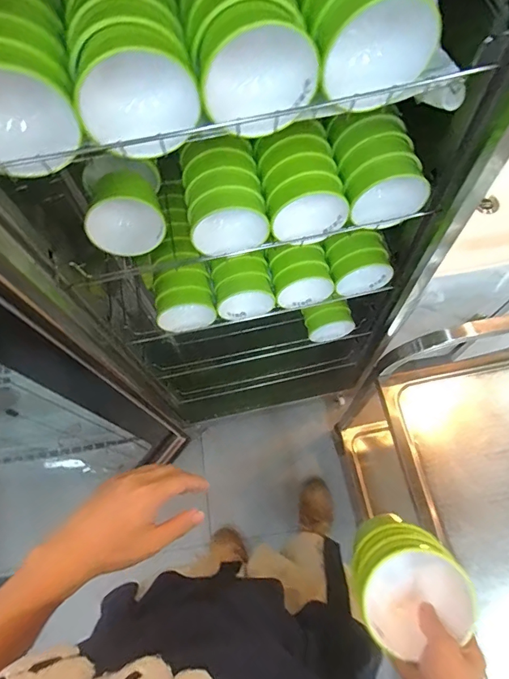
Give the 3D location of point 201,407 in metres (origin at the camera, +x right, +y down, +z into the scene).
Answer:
(-0.164, 0.209, 1.352)

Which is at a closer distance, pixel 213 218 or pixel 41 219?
pixel 213 218

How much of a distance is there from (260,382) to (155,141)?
37.81 inches

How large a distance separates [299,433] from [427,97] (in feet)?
3.873

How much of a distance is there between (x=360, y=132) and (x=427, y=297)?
54.5cm

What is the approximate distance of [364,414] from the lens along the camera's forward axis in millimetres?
1391

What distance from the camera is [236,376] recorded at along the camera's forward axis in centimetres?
129.4

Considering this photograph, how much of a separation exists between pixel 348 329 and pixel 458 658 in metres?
0.718

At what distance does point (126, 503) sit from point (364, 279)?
1.976 ft

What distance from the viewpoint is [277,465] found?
150.8 centimetres

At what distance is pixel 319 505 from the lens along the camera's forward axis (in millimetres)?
1429

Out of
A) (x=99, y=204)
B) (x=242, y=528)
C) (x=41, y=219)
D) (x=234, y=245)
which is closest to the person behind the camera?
(x=99, y=204)

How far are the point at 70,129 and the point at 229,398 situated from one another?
0.998 m

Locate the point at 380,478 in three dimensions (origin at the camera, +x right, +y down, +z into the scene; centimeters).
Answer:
(40.3, 44.5, 140.7)

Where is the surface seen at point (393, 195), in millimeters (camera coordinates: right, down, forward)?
(198, -206, 625)

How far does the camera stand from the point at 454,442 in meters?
0.817

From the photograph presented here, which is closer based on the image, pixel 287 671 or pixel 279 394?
pixel 287 671

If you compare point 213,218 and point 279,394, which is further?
point 279,394

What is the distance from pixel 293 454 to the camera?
4.958 ft

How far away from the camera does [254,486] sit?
1.495 meters

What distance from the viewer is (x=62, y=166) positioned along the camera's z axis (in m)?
0.432

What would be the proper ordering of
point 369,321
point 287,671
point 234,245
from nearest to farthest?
point 287,671
point 234,245
point 369,321

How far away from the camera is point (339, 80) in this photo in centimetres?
44.7
